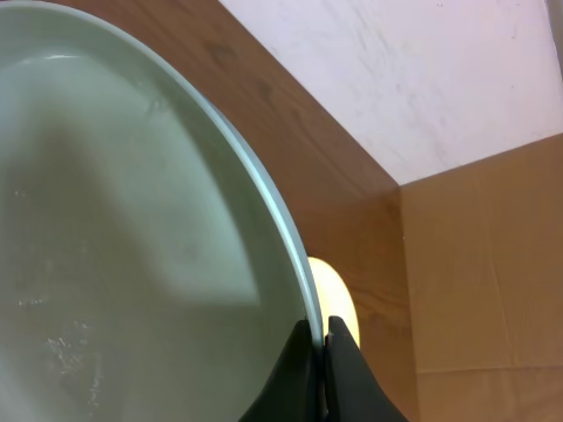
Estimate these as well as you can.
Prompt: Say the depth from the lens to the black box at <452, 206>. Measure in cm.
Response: I don't see the black box anywhere in the frame.

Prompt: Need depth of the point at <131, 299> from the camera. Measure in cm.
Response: 12.5cm.

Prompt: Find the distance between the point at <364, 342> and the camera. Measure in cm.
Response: 59.2cm.

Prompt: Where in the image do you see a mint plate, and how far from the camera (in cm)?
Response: <92, 235>, 12.6cm

